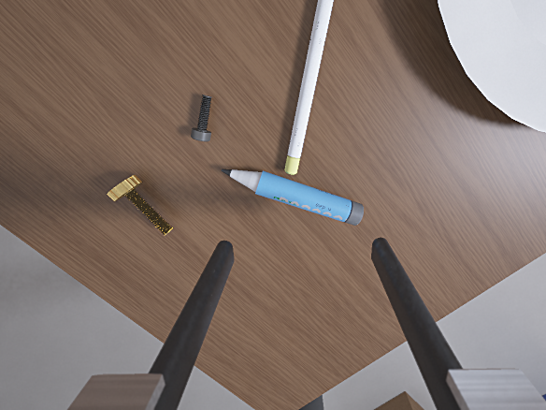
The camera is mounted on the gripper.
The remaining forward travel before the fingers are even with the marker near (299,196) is 4cm.
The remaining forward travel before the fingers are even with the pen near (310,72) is 5cm.
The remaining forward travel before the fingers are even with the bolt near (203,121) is 4cm.
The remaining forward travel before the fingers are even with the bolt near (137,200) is 4cm.
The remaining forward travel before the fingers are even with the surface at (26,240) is 4cm.
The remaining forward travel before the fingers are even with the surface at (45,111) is 5cm.
